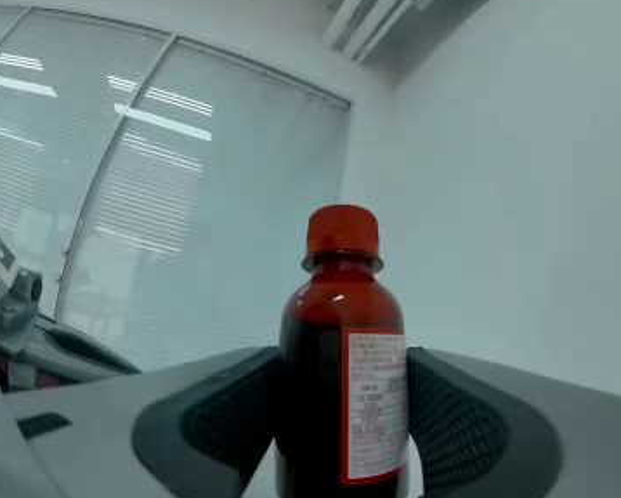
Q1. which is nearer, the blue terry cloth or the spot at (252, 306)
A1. I can't tell, because I don't see any blue terry cloth.

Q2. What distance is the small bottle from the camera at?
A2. 8.5 cm

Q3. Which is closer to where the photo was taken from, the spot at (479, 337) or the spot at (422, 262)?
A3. the spot at (479, 337)

